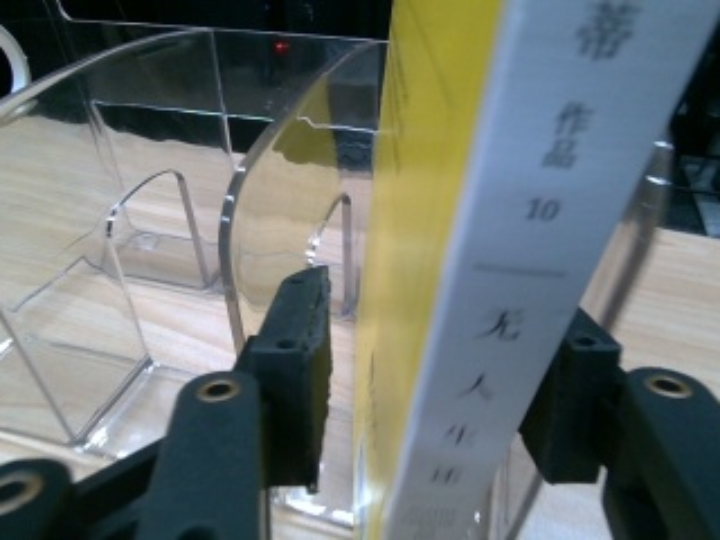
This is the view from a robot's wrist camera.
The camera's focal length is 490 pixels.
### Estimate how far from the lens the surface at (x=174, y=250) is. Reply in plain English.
Looks like 11.6 in.

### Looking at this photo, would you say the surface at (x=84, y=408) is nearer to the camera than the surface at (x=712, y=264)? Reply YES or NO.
YES.

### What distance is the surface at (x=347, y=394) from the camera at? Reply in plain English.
Maybe 8.2 in.

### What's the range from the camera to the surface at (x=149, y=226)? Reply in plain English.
Approximately 12.4 in.

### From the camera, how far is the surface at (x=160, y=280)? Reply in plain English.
Depth: 10.7 in.

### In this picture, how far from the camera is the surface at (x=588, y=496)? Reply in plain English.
Estimated at 7.0 in.

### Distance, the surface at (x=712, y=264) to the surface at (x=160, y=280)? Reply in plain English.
Just about 12.7 in.

